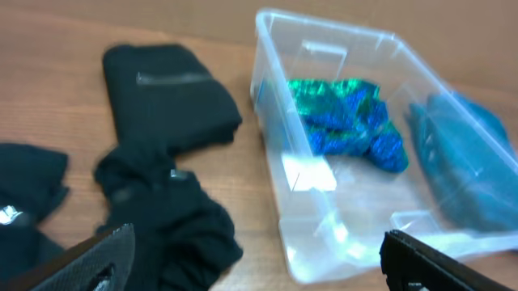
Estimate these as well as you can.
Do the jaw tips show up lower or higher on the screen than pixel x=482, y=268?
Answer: Higher
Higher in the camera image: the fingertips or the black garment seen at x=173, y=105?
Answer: The black garment seen at x=173, y=105
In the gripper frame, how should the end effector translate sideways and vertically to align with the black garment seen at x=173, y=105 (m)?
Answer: Left 0.116 m; down 0.033 m
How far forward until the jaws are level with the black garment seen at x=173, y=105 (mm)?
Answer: Approx. 269 mm
